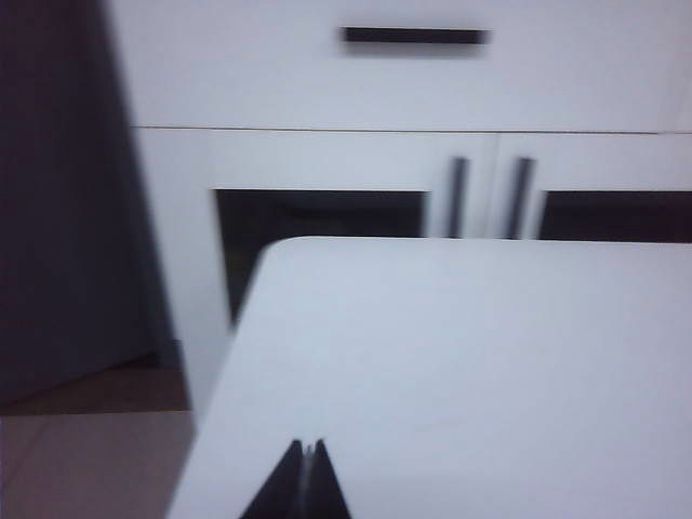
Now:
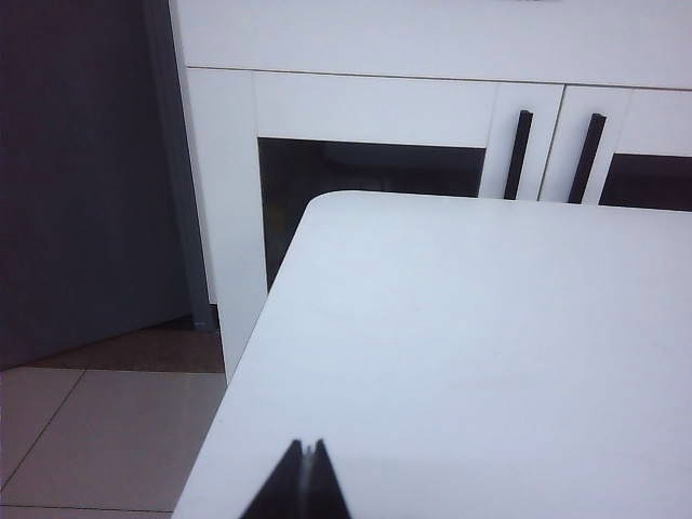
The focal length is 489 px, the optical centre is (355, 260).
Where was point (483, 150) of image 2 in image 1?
[426, 193]
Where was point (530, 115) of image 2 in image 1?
[467, 160]
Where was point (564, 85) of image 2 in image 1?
[497, 133]
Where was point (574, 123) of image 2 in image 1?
[508, 166]
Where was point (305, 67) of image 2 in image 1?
[255, 123]
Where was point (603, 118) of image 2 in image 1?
[534, 160]
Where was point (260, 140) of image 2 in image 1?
[214, 191]
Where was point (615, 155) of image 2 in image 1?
[547, 192]
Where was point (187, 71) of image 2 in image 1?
[141, 131]
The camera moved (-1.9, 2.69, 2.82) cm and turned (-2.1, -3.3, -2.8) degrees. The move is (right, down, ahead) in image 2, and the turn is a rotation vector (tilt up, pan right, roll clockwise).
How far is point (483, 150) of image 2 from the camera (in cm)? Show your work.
In image 1: (426, 193)
Lens distortion: small
With the camera's turn undone = (426, 193) rotated by (2.1, 3.3, 2.8) degrees = (459, 178)
Parallax in y = 178 - 150 = 28 px
Pixels from centre = 178 - 260 = -82 px
Depth = (focal length · move down - pixels from centre · move ahead) / parallax = (489 · 2.69 - (-82) · 2.82) / 28 = (1315.41 - (-231.24)) / 28 = 1546.65 / 28 = 55.2 cm
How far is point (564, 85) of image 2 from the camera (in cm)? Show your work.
In image 1: (497, 133)
Lens distortion: small
With the camera's turn undone = (497, 133) rotated by (2.1, 3.3, 2.8) degrees = (536, 119)
Parallax in y = 119 - 85 = 34 px
Pixels from centre = 119 - 260 = -141 px
Depth = (focal length · move down - pixels from centre · move ahead) / parallax = (489 · 2.69 - (-141) · 2.82) / 34 = (1315.41 - (-397.62)) / 34 = 1713.03 / 34 = 50.4 cm
